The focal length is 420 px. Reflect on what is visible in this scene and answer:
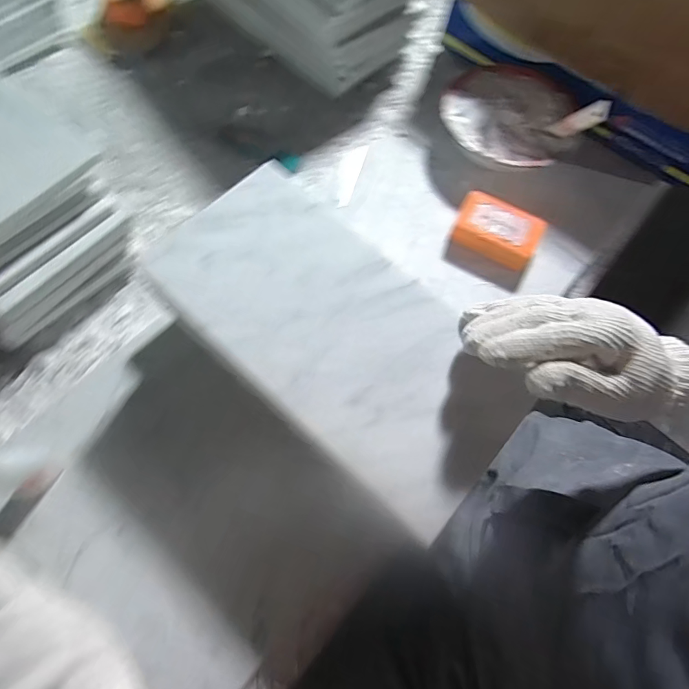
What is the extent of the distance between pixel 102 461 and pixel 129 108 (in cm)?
47.4

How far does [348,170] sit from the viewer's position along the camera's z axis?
53.4 centimetres

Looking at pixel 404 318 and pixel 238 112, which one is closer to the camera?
pixel 404 318

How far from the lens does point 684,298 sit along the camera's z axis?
1.424m

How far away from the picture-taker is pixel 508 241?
1.546 ft

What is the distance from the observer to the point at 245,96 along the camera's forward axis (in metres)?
0.581

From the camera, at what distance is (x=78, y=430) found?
1.320 feet

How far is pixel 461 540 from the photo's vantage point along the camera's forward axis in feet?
1.454

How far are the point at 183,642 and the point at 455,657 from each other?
0.245 metres

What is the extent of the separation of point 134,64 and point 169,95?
0.080 m

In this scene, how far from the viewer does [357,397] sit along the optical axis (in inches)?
12.14

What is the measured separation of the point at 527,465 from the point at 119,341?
17.90 inches

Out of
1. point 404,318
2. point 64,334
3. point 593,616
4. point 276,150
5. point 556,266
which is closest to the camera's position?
point 593,616

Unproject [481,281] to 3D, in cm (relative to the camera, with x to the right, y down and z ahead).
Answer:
(15.7, -7.3, 48.3)

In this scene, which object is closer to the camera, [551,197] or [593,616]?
[593,616]

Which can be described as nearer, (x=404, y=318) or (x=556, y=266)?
(x=404, y=318)

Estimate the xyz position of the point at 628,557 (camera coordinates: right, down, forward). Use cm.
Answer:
(16.0, 12.0, 23.6)

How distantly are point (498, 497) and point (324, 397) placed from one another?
241mm

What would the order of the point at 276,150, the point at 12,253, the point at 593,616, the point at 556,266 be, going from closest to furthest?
the point at 593,616 → the point at 12,253 → the point at 556,266 → the point at 276,150

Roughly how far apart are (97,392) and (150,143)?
340 mm

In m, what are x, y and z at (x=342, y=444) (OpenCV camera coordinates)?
(-0.002, 0.070, 0.296)

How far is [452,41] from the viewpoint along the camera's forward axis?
0.611 meters

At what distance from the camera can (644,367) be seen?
26.6 cm
